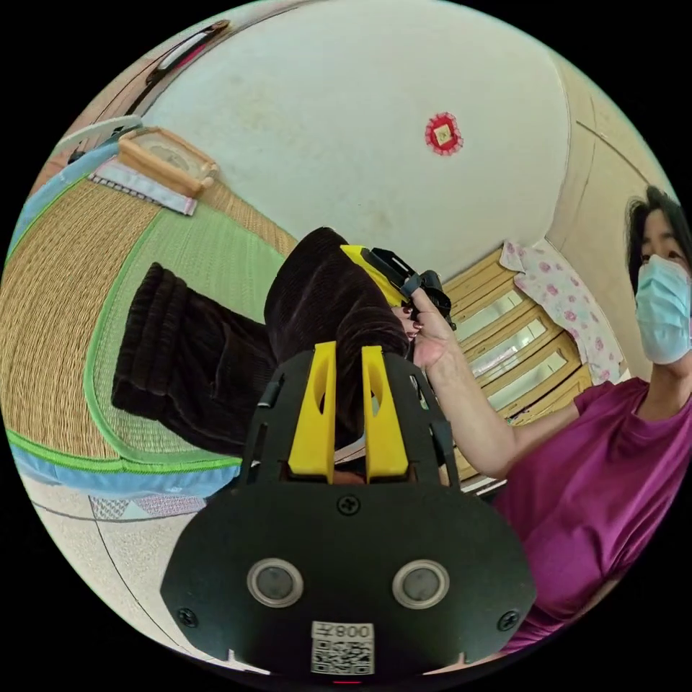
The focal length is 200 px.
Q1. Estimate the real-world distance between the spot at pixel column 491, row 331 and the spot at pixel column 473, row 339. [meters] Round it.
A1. 0.2 m

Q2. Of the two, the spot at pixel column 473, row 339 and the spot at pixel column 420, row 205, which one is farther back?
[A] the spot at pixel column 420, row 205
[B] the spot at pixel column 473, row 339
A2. B

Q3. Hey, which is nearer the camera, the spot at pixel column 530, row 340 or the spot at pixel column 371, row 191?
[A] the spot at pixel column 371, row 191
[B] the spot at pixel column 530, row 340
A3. A

